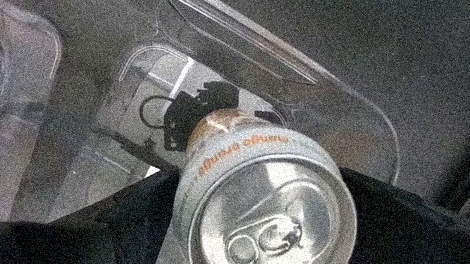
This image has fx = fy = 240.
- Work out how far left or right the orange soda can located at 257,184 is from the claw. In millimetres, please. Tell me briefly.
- Something like 4 mm to the left.
